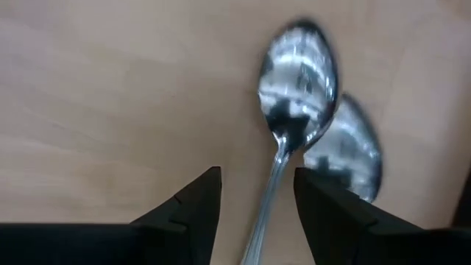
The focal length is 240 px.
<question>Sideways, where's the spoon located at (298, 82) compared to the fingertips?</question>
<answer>Approximately 1.5 cm right.</answer>
